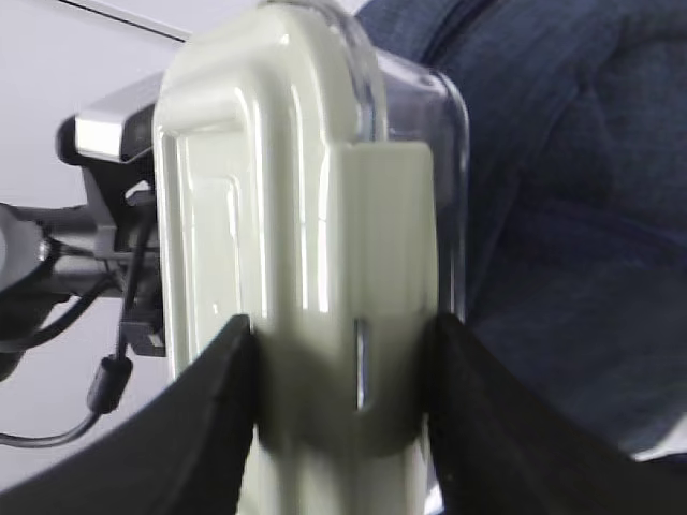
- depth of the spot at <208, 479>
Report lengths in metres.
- 0.073 metres
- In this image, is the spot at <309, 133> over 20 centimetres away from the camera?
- no
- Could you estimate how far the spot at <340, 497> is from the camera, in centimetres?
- 9.8 centimetres
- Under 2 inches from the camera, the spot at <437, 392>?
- no
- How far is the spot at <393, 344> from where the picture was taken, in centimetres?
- 9.5 centimetres
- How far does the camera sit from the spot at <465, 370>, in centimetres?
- 9.0 centimetres
